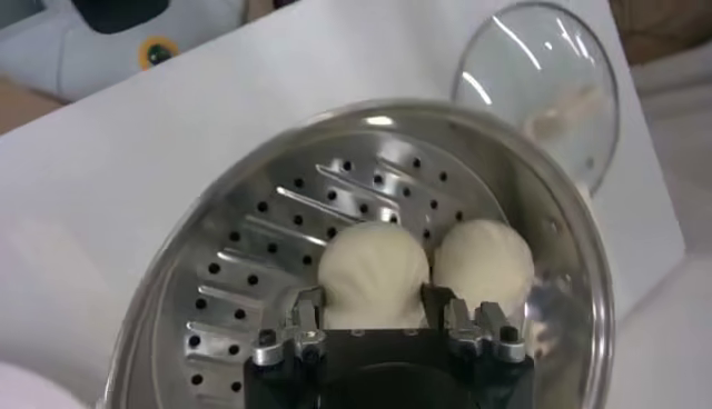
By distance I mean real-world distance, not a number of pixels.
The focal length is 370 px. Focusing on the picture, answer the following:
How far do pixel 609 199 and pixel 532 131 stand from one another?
184mm

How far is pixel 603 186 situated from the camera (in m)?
0.542

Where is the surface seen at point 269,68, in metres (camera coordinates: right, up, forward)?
(-0.092, 0.148, 0.379)

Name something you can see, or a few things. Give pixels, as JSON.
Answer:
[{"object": "baozi", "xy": [373, 267]}]

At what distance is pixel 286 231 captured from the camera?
0.245 m

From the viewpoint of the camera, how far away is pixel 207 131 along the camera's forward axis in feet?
1.180

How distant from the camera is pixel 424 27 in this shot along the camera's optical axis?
441 mm

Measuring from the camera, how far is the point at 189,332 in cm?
22.6

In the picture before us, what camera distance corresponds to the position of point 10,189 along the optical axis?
30.9cm

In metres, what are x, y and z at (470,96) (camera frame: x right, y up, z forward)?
(0.141, 0.145, 0.461)

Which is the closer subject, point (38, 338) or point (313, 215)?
point (313, 215)

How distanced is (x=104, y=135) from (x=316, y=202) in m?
0.227

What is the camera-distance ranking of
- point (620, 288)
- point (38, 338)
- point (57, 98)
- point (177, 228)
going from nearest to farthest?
point (177, 228) < point (38, 338) < point (620, 288) < point (57, 98)

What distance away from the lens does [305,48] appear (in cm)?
39.2

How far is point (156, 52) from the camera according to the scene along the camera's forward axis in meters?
0.766

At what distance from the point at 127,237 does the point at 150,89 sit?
0.140 metres

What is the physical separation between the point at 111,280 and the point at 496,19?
20.90 inches

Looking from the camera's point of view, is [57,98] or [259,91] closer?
[259,91]
